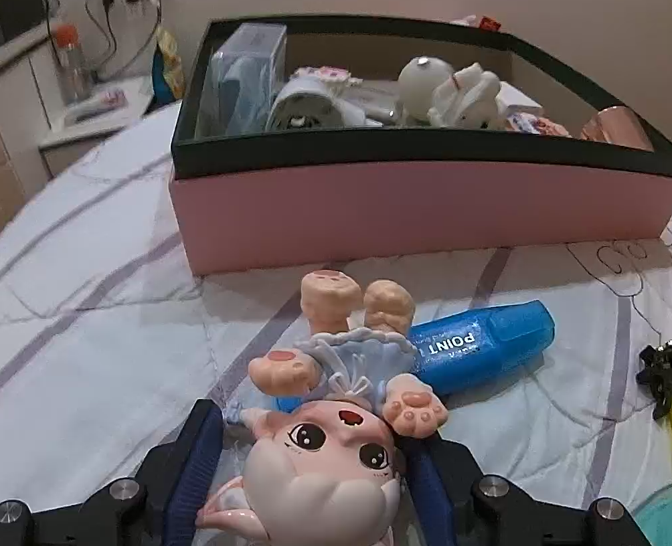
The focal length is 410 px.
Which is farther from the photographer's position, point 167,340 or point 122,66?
point 122,66

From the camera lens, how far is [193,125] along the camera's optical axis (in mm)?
146

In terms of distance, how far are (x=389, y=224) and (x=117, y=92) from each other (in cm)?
113.5

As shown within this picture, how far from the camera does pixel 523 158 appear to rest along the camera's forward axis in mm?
149

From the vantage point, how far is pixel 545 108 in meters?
0.299

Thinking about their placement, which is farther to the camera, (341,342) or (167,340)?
(167,340)

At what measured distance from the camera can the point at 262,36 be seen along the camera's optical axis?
0.212 m

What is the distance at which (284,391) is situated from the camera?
9.1cm

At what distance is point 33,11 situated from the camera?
0.747 metres

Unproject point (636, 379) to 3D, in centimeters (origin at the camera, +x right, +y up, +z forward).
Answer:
(12.5, -4.1, 13.2)

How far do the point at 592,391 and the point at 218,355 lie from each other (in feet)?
0.450

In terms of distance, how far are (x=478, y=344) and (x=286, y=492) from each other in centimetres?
7.8

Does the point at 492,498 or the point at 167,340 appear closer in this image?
the point at 492,498

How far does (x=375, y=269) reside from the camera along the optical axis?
0.543 ft

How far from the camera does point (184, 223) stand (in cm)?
14.0

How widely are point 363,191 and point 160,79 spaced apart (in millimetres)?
1098

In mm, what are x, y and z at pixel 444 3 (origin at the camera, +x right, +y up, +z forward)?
(373, 892, 1119)

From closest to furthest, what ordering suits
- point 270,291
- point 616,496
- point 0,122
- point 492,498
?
point 492,498 < point 616,496 < point 270,291 < point 0,122

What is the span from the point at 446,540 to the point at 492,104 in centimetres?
22.3

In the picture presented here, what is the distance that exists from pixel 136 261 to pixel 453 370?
0.431 feet

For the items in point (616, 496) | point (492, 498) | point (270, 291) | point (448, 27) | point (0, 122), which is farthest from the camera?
point (0, 122)

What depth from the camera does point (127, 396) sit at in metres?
0.116

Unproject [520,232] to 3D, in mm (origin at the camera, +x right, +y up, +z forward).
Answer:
(85, 20, 177)
